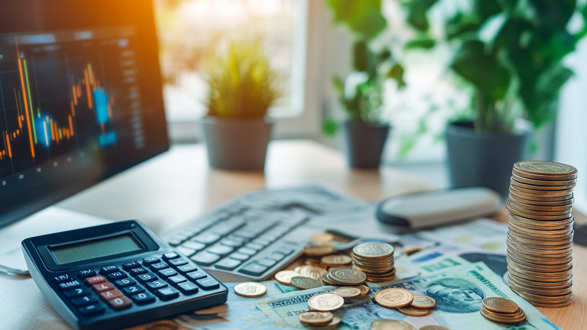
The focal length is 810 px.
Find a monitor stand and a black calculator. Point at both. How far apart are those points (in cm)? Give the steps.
Monitor stand: at (13, 236), depth ≈ 68.2 cm
Black calculator: at (117, 276), depth ≈ 58.7 cm
Difference across the image ≈ 10.5 cm
Depth difference = 68.2 - 58.7 = 9.5 cm
Straight-line distance = √(difference across the image² + depth difference²) = √(10.5² + 9.5²) = 14.2 cm
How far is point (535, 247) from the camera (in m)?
0.591
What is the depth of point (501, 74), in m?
0.967
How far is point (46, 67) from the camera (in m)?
0.673
